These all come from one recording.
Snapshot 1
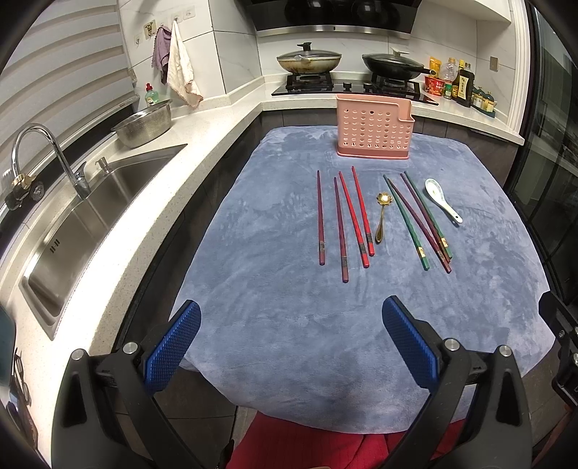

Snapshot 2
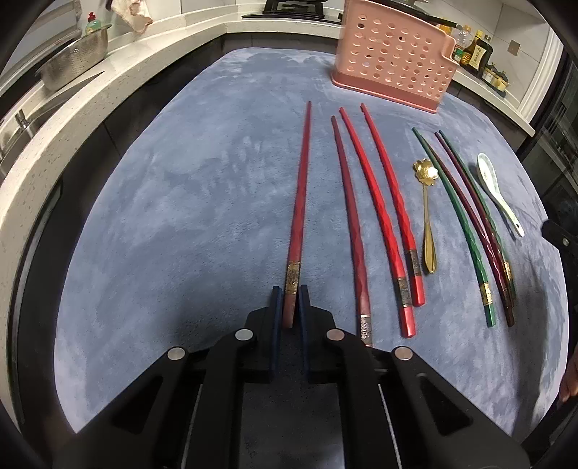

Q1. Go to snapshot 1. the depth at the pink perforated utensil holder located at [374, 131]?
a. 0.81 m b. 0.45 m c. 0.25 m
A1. b. 0.45 m

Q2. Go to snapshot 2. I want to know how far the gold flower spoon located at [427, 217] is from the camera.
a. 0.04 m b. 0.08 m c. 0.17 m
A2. c. 0.17 m

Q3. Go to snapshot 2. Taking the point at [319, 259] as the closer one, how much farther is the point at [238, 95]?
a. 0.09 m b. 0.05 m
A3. a. 0.09 m

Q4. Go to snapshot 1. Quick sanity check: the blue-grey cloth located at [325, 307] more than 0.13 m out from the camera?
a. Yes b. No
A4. a. Yes

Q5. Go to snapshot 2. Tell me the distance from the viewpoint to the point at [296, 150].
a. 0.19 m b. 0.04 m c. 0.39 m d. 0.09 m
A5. a. 0.19 m

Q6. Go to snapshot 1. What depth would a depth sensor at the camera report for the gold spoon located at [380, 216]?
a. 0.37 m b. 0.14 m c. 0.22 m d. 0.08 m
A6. a. 0.37 m

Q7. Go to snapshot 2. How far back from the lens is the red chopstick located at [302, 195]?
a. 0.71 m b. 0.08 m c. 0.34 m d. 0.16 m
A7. d. 0.16 m

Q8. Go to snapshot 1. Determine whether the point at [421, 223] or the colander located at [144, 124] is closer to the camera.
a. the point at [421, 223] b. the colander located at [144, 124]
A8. a. the point at [421, 223]

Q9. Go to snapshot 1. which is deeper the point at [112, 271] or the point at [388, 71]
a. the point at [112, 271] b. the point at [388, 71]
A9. b. the point at [388, 71]

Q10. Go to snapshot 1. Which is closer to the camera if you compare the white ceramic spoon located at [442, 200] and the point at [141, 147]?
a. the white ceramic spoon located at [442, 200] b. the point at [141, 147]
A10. a. the white ceramic spoon located at [442, 200]

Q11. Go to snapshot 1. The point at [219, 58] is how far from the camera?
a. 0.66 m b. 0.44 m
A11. a. 0.66 m

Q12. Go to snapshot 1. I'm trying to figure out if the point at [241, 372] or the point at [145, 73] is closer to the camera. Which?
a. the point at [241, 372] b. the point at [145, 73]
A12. a. the point at [241, 372]

